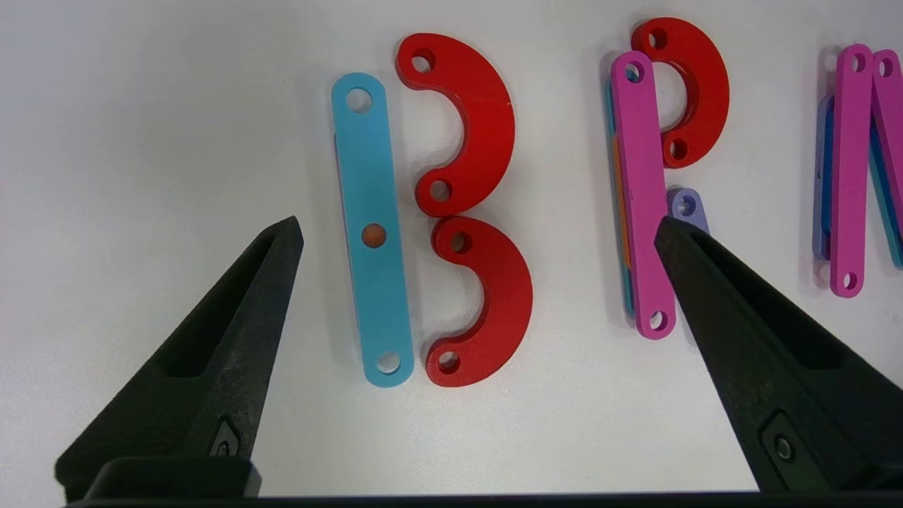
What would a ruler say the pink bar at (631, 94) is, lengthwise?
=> Roughly 13.0 centimetres.
